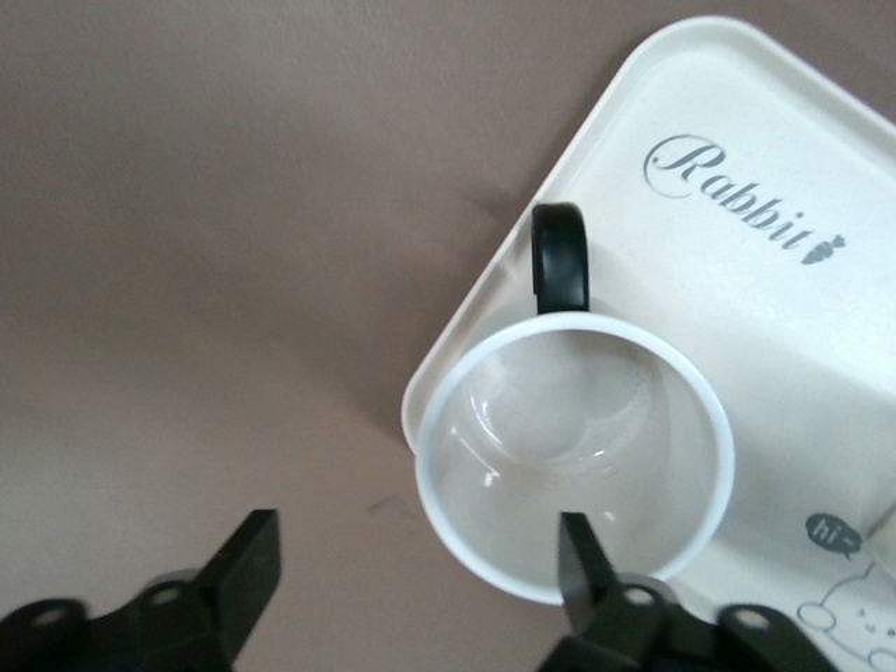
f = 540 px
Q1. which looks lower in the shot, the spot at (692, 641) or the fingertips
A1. The spot at (692, 641) is lower in the shot.

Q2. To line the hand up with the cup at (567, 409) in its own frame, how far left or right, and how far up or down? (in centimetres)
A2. It's 6.2 centimetres to the right and 2.4 centimetres up.

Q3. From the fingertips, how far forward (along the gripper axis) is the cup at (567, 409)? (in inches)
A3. About 3.3 inches along the axis.

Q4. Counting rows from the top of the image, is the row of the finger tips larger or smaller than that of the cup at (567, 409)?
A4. The row number is larger for the finger tips.

